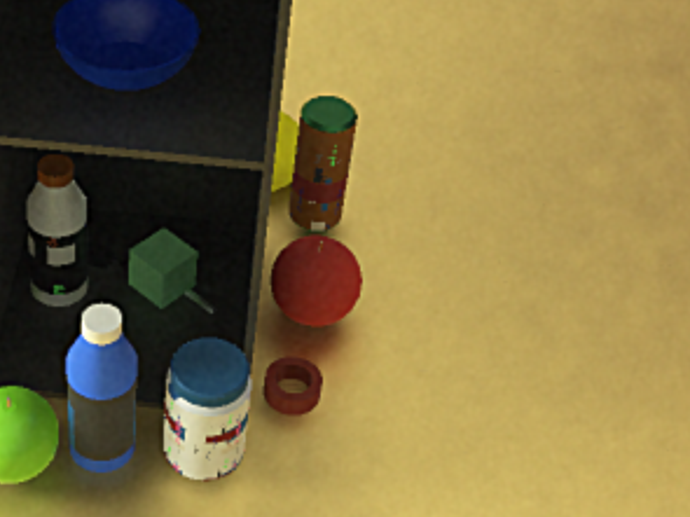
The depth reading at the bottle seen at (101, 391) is 103 centimeters.
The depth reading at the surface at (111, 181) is 128 centimeters.
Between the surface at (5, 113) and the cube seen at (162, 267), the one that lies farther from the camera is the cube seen at (162, 267).
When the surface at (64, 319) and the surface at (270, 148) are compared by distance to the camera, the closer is the surface at (270, 148).
